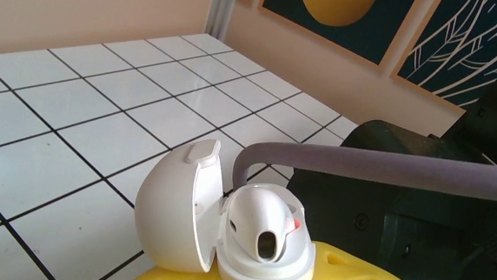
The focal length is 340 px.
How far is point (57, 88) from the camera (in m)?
0.484
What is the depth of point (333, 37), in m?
0.750
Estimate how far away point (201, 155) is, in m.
0.078
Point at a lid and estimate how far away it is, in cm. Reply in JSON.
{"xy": [177, 208], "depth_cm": 6.4}
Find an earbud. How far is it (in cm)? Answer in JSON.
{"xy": [261, 220], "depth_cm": 6.6}
